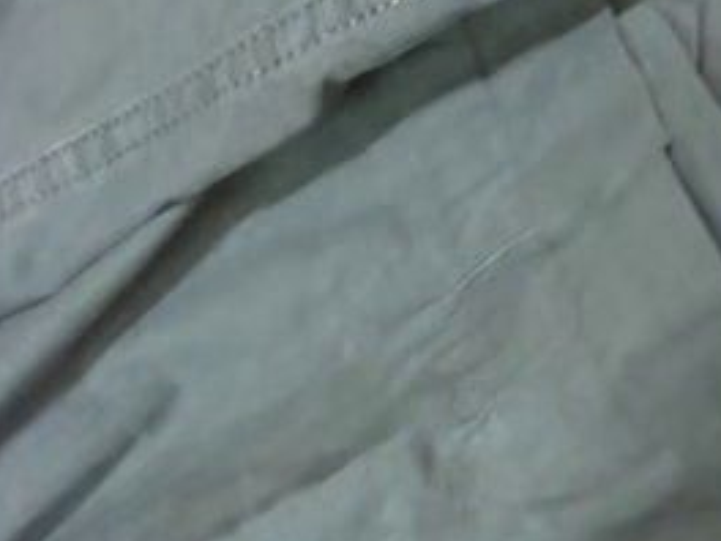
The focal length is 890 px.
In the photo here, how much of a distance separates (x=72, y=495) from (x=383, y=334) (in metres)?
0.093

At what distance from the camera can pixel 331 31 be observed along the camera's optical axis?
19.1 cm

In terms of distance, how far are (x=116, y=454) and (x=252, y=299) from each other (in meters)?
0.052

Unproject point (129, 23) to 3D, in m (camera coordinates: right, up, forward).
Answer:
(-0.056, 0.062, 0.234)

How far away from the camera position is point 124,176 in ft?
0.722

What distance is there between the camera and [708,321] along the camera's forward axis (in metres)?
0.154

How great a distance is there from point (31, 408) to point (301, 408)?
0.267 ft

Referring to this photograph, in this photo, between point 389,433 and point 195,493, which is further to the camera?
point 195,493

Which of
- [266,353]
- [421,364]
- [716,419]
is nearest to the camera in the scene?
[716,419]

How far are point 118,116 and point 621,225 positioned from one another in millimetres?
127

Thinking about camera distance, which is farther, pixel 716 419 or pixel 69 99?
pixel 69 99

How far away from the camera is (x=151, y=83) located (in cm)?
22.3

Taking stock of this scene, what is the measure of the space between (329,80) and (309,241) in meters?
0.035

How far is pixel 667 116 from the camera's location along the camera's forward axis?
164 mm

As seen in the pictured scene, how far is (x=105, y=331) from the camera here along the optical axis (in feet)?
0.753

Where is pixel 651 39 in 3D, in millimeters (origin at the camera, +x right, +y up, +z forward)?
(56, 45, 166)

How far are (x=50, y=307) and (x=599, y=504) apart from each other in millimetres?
148

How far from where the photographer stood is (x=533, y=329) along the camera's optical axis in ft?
0.558

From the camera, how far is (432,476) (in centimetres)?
17.6

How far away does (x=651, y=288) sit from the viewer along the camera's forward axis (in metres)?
0.160

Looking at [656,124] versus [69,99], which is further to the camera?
[69,99]

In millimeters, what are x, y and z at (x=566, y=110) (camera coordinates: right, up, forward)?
(41, 32, 174)

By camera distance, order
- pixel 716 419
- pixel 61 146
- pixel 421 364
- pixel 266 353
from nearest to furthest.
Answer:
1. pixel 716 419
2. pixel 421 364
3. pixel 266 353
4. pixel 61 146
